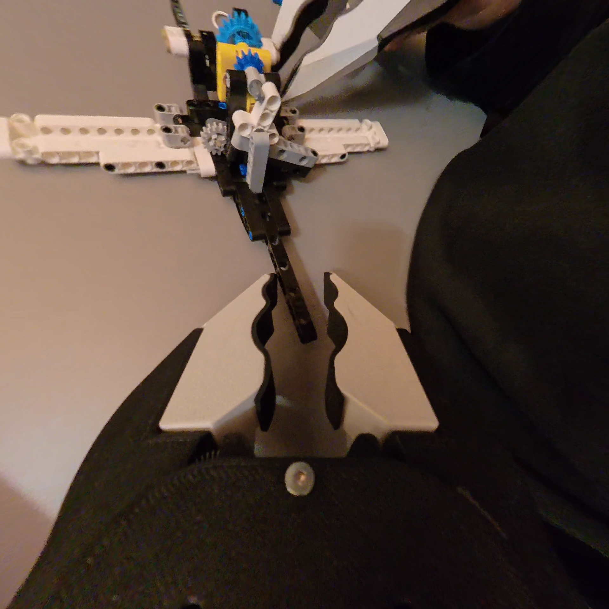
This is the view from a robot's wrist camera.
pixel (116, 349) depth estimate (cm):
12.9
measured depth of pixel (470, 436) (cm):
6.2
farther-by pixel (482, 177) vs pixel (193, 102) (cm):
2.9
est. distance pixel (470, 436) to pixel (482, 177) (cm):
18.5
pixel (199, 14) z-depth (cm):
18.1
